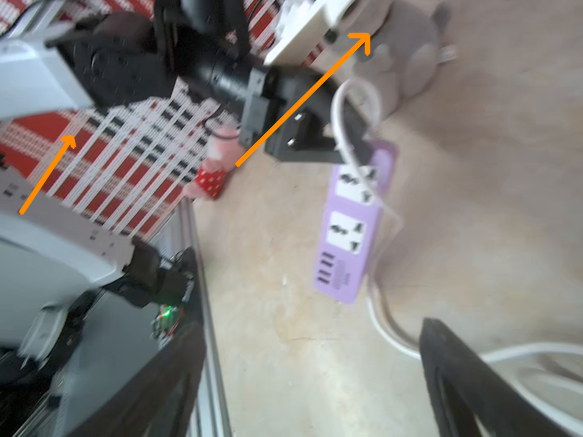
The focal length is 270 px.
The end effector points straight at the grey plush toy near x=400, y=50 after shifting 4.9in to the right and 3.5in up.
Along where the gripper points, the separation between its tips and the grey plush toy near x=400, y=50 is 14.0in.
